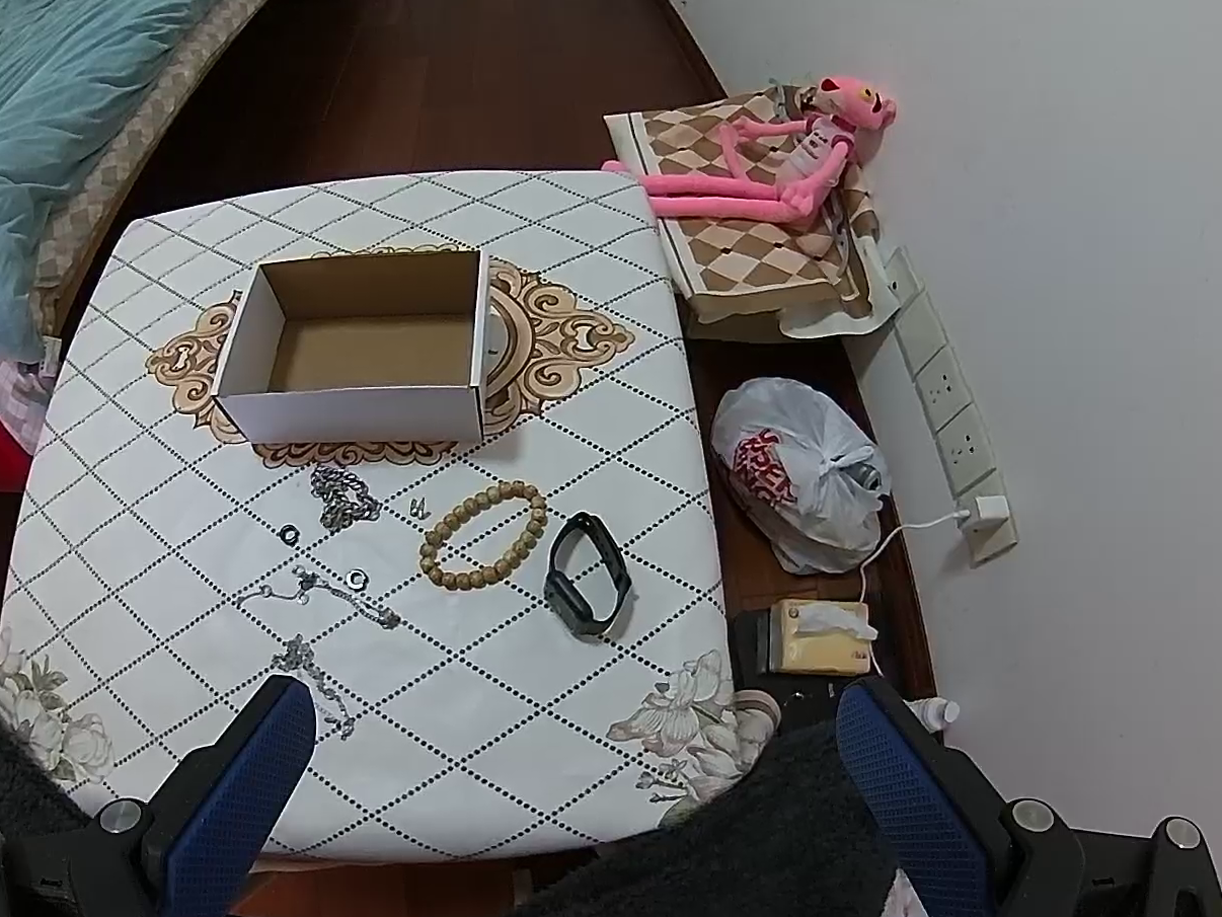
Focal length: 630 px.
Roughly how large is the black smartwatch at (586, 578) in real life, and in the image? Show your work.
Actual span: about 6.7 cm
Opposite edges: (557, 535), (614, 621)
Apparent span = sqrt((614 - 557)^2 + (621 - 535)^2) = 103 px
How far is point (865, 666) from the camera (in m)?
0.75
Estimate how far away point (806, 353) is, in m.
0.98
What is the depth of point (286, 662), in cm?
36.1
